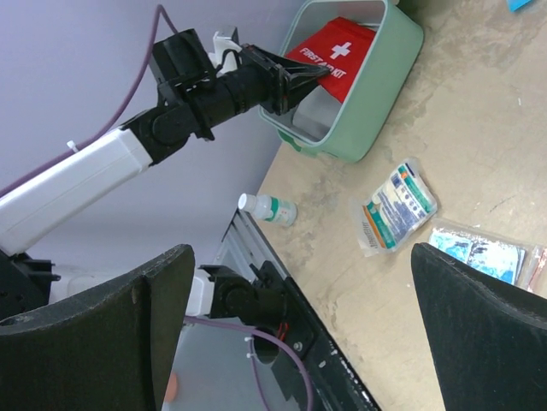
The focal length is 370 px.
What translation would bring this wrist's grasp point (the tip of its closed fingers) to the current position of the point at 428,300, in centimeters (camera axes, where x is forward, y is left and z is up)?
(-2.4, -4.2, -1.6)

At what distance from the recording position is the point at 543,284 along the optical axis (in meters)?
0.316

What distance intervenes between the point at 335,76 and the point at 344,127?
0.088 meters

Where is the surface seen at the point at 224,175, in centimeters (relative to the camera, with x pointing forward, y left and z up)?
(81.0, 10.3, 6.5)

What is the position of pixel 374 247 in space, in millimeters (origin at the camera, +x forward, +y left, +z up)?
(459, -128, -53)

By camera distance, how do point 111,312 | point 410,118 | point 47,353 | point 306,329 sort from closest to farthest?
1. point 47,353
2. point 111,312
3. point 410,118
4. point 306,329

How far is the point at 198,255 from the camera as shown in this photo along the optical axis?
88.4cm

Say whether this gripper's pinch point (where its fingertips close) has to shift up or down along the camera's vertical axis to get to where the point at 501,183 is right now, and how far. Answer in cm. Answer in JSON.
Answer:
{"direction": "up", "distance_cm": 4.1}

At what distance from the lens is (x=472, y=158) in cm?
40.6

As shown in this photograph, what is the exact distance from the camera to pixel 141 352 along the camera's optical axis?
0.343ft

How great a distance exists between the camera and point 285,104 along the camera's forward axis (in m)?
0.538

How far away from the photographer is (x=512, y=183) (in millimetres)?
362

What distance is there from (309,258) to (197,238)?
0.348 m

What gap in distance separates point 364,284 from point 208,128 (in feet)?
0.970

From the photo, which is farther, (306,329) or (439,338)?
(306,329)

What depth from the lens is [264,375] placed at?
62.5 cm

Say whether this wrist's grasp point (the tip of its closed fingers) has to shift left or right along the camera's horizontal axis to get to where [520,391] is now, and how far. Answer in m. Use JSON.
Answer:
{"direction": "right", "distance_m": 0.038}

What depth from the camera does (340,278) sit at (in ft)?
1.769

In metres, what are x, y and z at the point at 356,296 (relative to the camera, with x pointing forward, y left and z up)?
(0.503, -0.115, -0.126)

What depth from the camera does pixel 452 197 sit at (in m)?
0.415

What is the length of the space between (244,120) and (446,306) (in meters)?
0.699

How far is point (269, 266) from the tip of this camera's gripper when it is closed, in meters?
0.549

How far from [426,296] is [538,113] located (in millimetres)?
339

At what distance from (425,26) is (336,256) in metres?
0.356

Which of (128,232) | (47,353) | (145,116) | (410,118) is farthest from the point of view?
(128,232)

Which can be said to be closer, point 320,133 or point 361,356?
point 361,356

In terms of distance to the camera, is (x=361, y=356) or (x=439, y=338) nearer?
(x=439, y=338)
